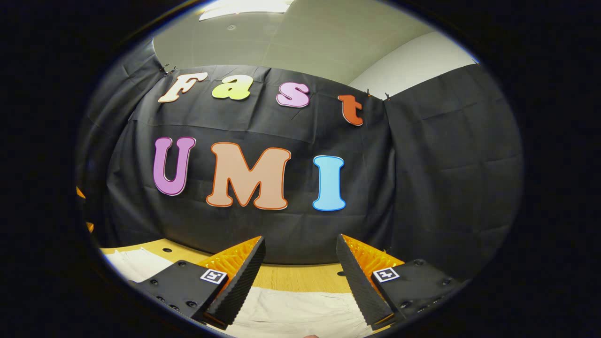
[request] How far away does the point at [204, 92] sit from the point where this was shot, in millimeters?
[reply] 582
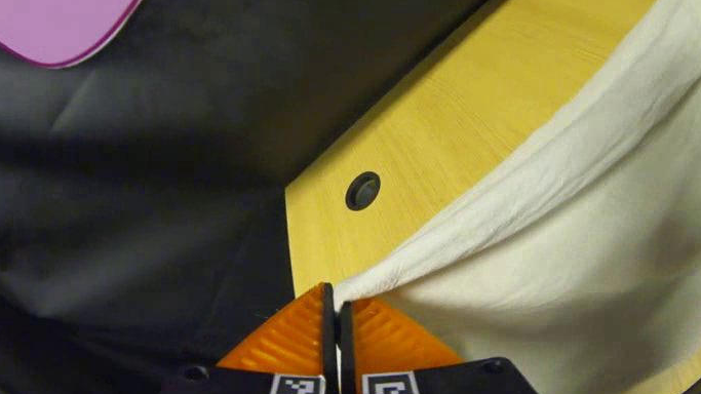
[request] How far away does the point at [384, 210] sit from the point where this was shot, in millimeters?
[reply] 345
